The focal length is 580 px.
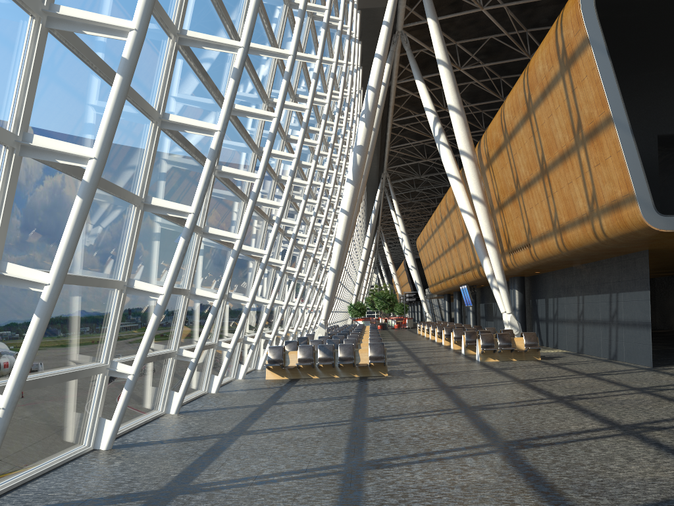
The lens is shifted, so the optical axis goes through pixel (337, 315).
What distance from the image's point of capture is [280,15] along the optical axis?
12663 mm

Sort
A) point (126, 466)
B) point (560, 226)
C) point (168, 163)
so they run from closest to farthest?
point (126, 466) → point (168, 163) → point (560, 226)

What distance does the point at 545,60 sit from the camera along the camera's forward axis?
44.7 feet

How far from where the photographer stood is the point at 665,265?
2151cm

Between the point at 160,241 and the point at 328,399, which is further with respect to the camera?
the point at 328,399

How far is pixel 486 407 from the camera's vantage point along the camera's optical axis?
9852 millimetres

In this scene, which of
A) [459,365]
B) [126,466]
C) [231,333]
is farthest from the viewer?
[459,365]

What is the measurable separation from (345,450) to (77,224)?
158 inches

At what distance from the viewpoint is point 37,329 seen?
16.1 ft

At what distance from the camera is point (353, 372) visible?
15.4 metres

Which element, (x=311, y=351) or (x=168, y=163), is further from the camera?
(x=311, y=351)

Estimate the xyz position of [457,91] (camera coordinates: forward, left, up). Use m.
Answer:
(21.05, -4.38, 8.12)

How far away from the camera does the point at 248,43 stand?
24.7 ft

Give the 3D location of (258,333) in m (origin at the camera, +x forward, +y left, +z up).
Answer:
(15.70, 2.13, -0.48)

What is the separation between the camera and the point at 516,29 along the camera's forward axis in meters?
31.1

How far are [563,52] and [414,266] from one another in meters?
42.1

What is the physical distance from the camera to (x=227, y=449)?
742 cm

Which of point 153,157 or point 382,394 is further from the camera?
point 382,394

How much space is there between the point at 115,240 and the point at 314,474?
3808 mm

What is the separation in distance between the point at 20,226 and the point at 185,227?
2465 millimetres

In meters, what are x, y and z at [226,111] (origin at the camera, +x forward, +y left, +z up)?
(7.53, 1.44, 2.66)

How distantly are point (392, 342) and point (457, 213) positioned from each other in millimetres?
7613

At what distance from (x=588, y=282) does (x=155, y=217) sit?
15.3 meters
